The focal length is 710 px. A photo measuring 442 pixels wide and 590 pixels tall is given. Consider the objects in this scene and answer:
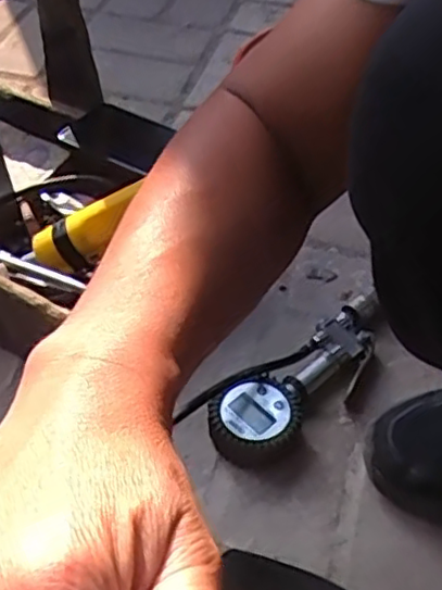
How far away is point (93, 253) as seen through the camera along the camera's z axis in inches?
24.15

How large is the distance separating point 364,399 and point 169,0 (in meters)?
0.740

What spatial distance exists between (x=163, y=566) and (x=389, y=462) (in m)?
0.375

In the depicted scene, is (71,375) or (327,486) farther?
(327,486)

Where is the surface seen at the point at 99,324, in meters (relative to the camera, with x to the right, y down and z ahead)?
(-0.044, 0.011, 0.256)

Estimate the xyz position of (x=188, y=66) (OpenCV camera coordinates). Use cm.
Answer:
(-4.4, -30.6, 94.9)

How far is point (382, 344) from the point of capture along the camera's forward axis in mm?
650

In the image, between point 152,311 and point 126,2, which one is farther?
point 126,2

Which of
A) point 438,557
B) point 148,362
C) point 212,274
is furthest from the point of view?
point 438,557

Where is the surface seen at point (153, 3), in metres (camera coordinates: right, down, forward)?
(-0.103, -0.441, 1.069)

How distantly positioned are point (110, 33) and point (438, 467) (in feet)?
2.440

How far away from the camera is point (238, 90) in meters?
0.371

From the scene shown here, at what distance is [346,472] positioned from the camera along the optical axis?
1.876 feet

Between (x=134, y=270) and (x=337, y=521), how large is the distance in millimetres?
342

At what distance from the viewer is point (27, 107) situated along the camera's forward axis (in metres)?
0.721

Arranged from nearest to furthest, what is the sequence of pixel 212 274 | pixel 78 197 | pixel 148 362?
pixel 148 362
pixel 212 274
pixel 78 197

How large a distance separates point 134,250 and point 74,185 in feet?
1.450

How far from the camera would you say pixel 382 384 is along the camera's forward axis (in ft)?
2.064

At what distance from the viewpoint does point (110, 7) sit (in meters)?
1.059

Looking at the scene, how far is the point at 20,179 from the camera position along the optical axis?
72.4 cm

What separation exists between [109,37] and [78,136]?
0.383 metres

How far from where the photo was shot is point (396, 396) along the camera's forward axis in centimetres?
62.1

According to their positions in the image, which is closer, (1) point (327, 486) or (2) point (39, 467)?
(2) point (39, 467)
